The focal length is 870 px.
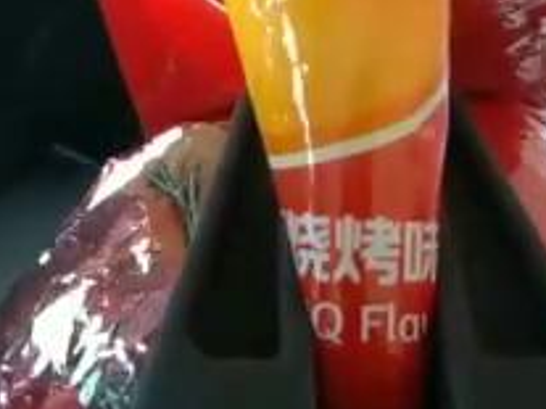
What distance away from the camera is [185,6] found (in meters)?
0.11

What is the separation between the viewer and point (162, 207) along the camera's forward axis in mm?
113

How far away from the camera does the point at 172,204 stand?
0.372ft

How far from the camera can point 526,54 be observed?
111mm
